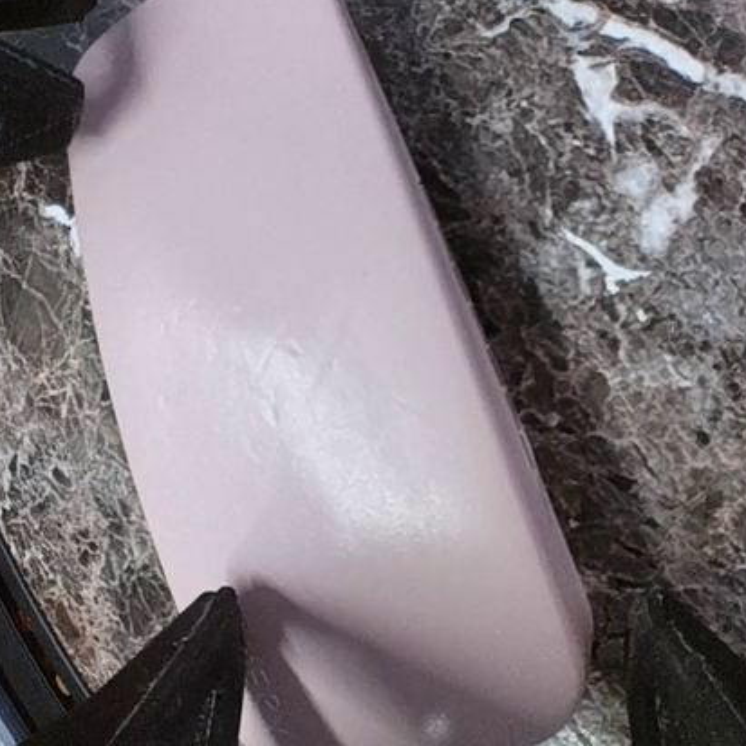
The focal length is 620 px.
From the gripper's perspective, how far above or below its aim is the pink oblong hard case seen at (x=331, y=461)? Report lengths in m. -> 0.027 m up.
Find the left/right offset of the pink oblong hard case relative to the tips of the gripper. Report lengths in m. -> 0.016 m left.
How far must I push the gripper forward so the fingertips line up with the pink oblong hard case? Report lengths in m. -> ~0.011 m.
